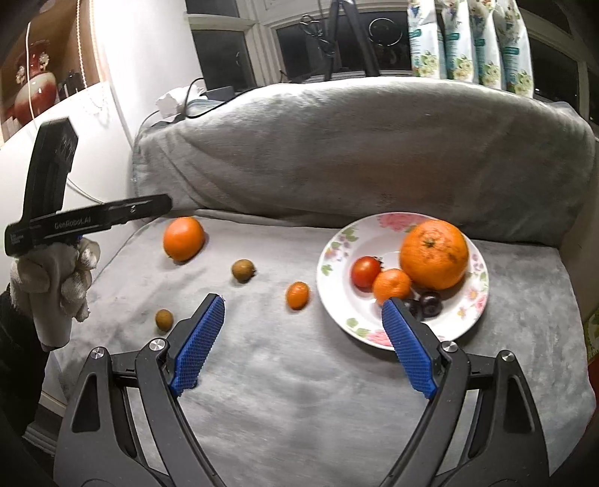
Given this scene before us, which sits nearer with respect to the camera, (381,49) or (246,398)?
(246,398)

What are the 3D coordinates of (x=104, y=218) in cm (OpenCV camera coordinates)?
(-13.6, -1.2, 11.6)

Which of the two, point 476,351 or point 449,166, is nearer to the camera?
point 476,351

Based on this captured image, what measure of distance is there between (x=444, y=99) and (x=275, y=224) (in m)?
0.296

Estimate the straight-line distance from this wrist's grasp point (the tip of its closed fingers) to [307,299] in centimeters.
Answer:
11.0

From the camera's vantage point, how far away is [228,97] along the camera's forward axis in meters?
0.382

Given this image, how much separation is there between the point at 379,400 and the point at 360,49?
40.5cm

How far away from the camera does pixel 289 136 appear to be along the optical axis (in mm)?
253

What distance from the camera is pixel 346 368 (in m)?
0.174

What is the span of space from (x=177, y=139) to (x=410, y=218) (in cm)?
38.9

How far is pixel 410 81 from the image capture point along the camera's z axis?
0.183 meters

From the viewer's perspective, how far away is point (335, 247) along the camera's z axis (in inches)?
10.06

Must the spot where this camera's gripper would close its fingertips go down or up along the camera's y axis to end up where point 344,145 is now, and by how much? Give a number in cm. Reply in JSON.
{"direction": "up", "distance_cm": 13.8}

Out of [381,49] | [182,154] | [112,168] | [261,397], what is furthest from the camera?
[381,49]

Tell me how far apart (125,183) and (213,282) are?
1.257 feet

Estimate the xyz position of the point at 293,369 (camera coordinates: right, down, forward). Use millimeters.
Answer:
(-7, 119, 182)

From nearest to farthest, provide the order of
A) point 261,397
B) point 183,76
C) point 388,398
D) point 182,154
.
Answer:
1. point 388,398
2. point 261,397
3. point 182,154
4. point 183,76

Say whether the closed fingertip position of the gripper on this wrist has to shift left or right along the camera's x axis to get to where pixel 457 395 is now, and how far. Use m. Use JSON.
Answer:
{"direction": "right", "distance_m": 0.046}

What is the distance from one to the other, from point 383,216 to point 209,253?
262 millimetres

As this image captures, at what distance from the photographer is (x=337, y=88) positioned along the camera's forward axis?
214 millimetres

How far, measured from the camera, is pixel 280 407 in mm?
154

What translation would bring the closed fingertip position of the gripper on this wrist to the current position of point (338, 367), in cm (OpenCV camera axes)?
(3.1, 7.7, 4.7)

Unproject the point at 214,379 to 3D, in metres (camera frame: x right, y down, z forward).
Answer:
(-0.084, 0.139, 0.182)

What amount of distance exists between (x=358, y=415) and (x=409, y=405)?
4.2 cm

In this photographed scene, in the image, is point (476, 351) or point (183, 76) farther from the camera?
point (183, 76)

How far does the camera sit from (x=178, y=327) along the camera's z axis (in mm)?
81

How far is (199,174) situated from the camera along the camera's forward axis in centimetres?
35.8
